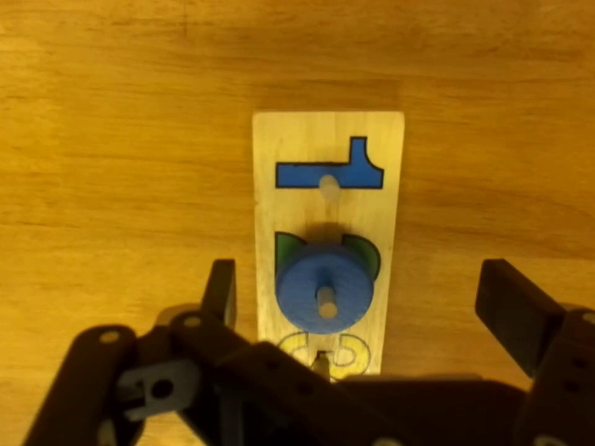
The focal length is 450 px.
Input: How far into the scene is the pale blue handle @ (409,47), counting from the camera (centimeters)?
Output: pale blue handle not found
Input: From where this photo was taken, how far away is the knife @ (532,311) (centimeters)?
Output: no knife visible
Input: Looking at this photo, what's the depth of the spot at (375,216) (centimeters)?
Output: 17.9
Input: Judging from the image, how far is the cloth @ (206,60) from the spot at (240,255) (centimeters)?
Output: cloth not found
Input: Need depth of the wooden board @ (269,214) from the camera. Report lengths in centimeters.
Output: 17.9
